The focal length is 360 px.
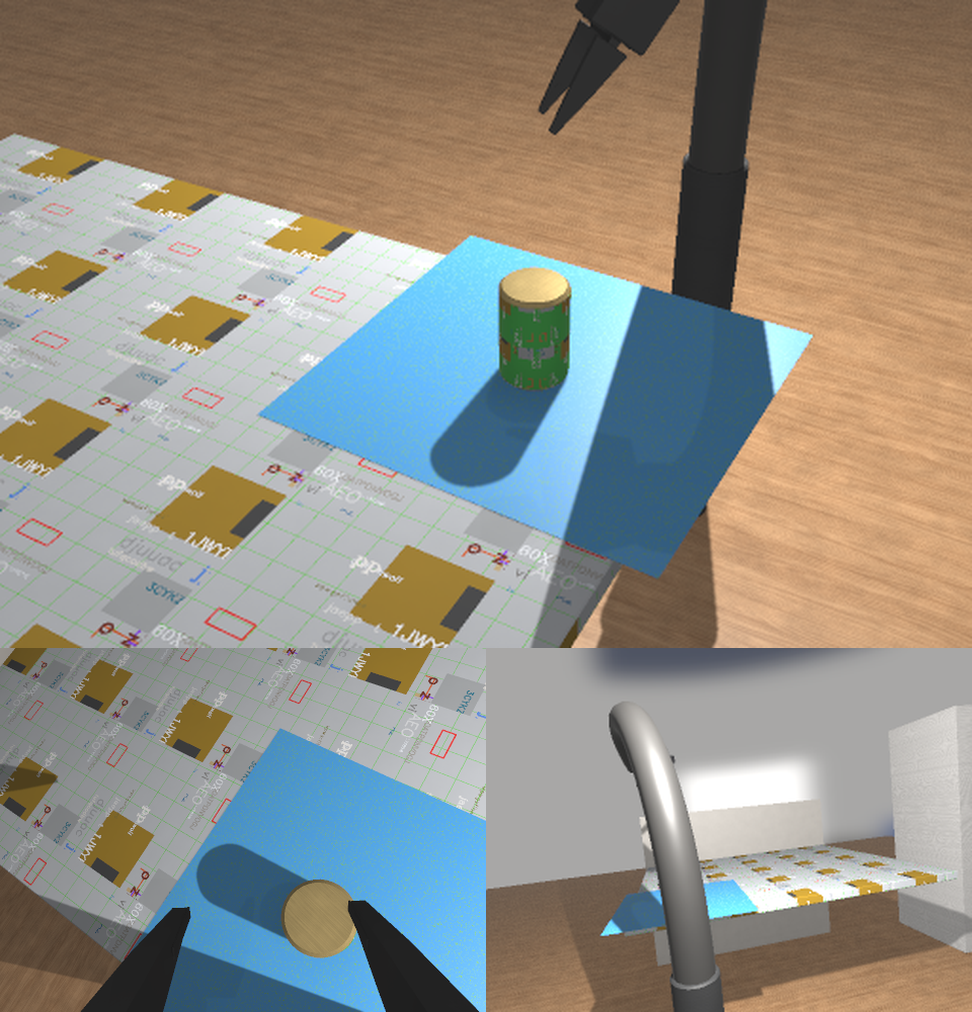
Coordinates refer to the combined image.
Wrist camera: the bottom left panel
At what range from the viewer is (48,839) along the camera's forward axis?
1.977 feet

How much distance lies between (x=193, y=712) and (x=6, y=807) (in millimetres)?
358

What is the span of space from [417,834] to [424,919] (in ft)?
0.342

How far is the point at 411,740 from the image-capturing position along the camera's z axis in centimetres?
48.1

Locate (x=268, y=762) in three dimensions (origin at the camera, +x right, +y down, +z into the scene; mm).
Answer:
(39, -99, 532)

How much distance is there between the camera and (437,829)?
437 millimetres

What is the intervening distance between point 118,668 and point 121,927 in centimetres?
45.9

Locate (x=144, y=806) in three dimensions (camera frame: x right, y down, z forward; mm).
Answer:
(-150, -37, 571)

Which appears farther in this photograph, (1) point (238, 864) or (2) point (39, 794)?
(2) point (39, 794)

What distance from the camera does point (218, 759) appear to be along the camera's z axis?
1.833ft

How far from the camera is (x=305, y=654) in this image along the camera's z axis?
1.879 feet

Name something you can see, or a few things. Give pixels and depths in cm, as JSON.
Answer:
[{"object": "can", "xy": [318, 918], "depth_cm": 34.1}]

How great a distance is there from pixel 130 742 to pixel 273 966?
0.421m

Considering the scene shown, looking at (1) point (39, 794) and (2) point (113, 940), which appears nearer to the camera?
(2) point (113, 940)

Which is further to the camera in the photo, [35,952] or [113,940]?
[35,952]

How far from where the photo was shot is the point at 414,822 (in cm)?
44.7

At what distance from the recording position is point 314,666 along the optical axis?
561 millimetres

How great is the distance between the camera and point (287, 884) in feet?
1.542
